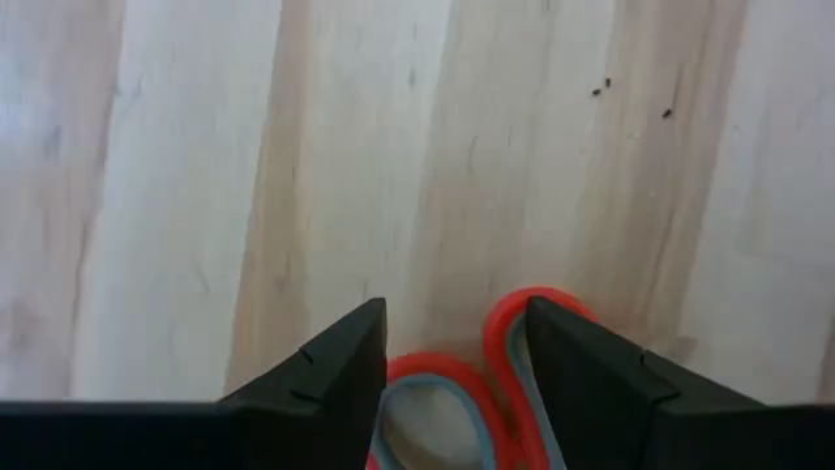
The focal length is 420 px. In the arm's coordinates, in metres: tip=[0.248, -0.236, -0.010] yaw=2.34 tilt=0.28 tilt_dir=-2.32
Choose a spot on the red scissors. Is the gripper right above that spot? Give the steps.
Red scissors: pixel (502, 379)
Spot straight below the gripper: (458, 305)
Error right in the picture ≈ 0.012 m
Error up in the picture ≈ -0.020 m
Picture right, in the arm's axes = (cos(yaw), sin(yaw)) = (cos(2.34), sin(2.34)) = (-0.696, 0.718)
Picture up, in the arm's axes = (-sin(yaw), cos(yaw)) = (-0.718, -0.696)
Move = error right × picture right + error up × picture up = 0.012 × (-0.696, 0.718) + (-0.020) × (-0.718, -0.696) = (0.006, 0.023) m
Target = tip + move = (0.248, -0.236) + (0.006, 0.023) = (0.254, -0.213) m
Length of the move = √(0.006² + 0.023²) = 0.024 m
Lined up (within 0.02 m)? 0.024 ≥ 0.02, so no
